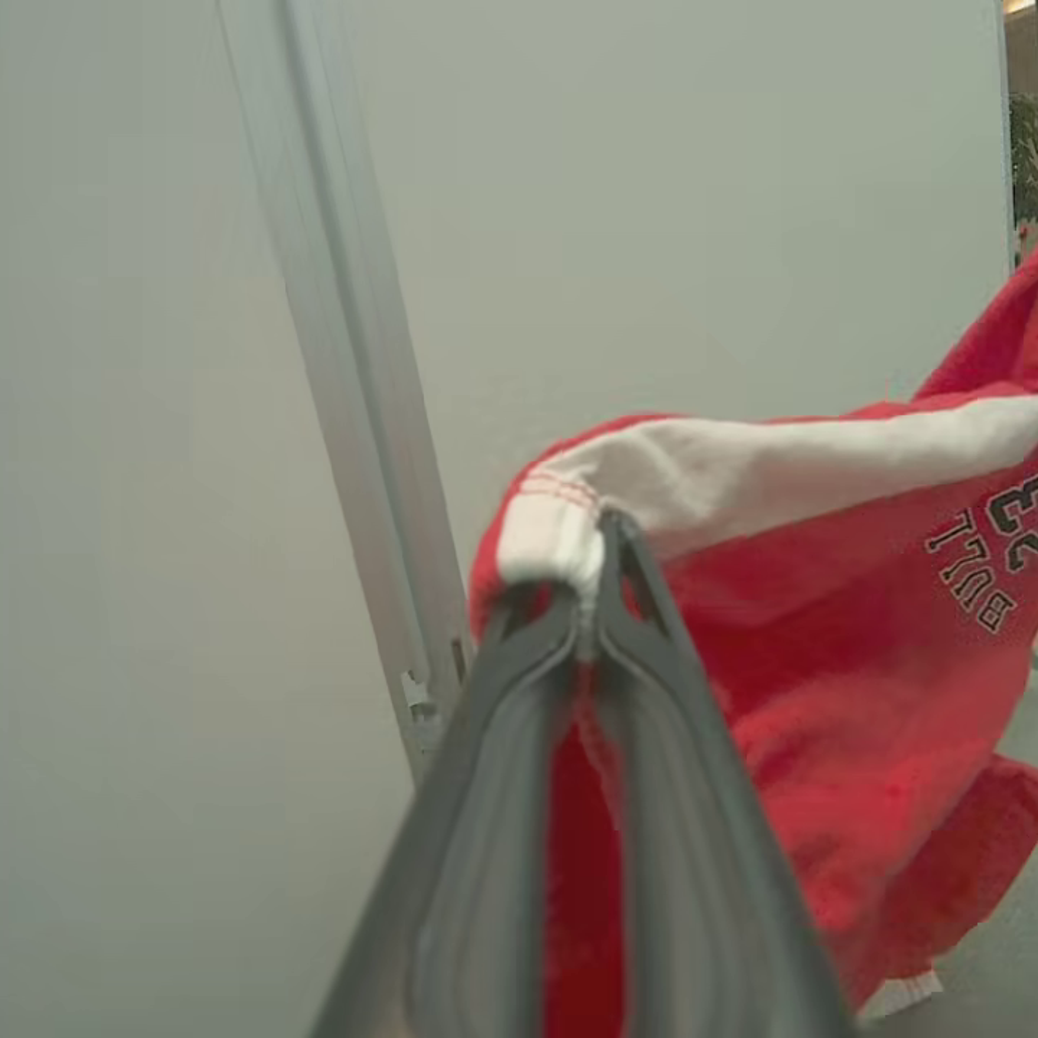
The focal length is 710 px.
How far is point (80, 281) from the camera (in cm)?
33.0
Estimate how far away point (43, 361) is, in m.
0.32
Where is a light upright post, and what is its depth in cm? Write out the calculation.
Position in the image: (361, 431)
Opposite edges: (310, 387), (416, 365)
Size in the image = √((416 − 310)² + (387 − 365)²) = 108 px
Physical size ≈ 6.7 cm
Distance from the camera = focal length × physical size / size in the image = 710 × 6.7 / 108 = 44.0 cm
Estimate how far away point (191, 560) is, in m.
0.37
